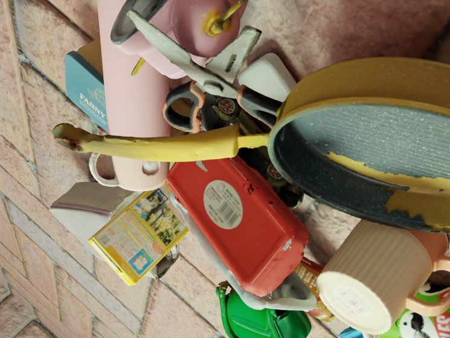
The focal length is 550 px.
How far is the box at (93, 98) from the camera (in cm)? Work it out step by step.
Edge pixels: (84, 44), (186, 114)
Physical size ≈ 14.9 cm
Size in the image = √((186 - 84)² + (114 - 44)²) = 124 px
Distance = focal length · physical size / size in the image = 550 · 14.9 / 124 = 66.1 cm
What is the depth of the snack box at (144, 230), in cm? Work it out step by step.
Edge pixels: (97, 252), (166, 189)
Physical size ≈ 13.3 cm
Size in the image = √((166 - 97)² + (252 - 189)²) = 93 px
Distance = focal length · physical size / size in the image = 550 · 13.3 / 93 = 78.7 cm
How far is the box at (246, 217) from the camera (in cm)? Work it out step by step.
Edge pixels: (185, 134), (304, 310)
Physical size ≈ 21.1 cm
Size in the image = √((304 - 185)² + (310 - 134)²) = 212 px
Distance = focal length · physical size / size in the image = 550 · 21.1 / 212 = 54.7 cm
